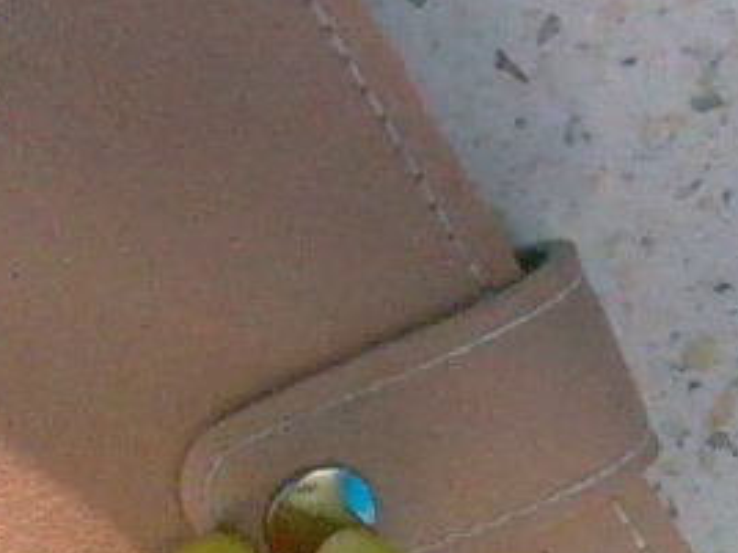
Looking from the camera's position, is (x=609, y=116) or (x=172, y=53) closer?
(x=172, y=53)

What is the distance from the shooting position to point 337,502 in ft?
0.310

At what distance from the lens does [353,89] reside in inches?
3.52

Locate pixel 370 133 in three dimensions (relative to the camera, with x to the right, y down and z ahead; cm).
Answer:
(0.0, -1.2, 9.1)

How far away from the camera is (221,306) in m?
0.091

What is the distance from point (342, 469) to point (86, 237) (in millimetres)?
29

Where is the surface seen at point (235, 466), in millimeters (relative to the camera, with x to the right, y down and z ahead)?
(-12, 16, 93)

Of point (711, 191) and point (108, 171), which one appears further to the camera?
point (711, 191)

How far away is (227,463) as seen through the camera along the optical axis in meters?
0.093

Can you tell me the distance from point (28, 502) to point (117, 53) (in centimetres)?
4.0

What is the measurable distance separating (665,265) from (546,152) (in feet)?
0.058

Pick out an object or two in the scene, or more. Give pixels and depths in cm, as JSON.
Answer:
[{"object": "metal snap", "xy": [320, 502], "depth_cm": 9.4}, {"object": "card holder", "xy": [1, 306], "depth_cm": 8.9}]

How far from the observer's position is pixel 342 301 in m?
0.093

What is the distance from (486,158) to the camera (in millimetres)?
109

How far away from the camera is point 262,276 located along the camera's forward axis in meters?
0.091

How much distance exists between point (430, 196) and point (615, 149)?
2.8cm

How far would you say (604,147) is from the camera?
111mm
